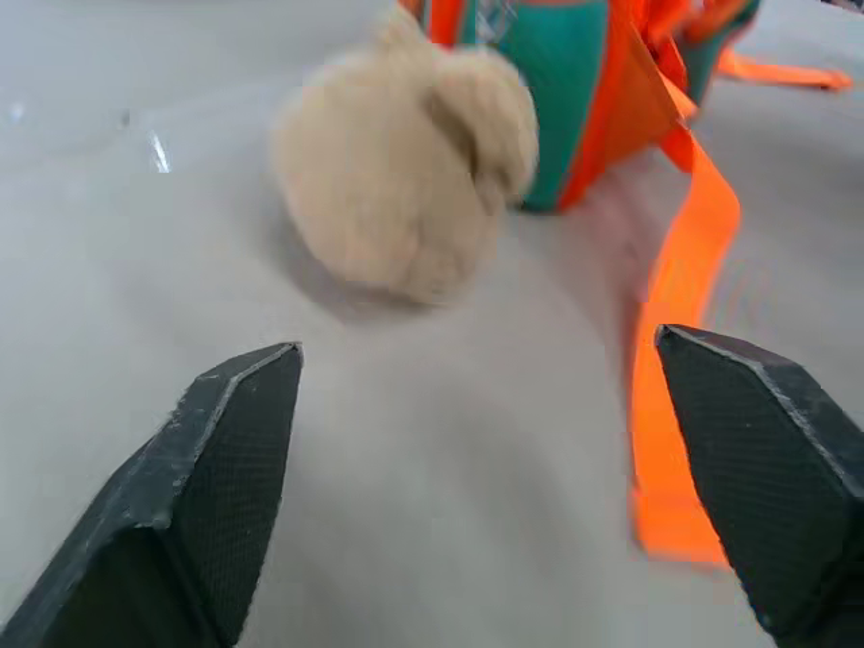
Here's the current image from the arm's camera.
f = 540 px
Query: Edge to edge, how wide is the plush @ (407,142)?
Result: The plush @ (407,142): about 7.3 cm.
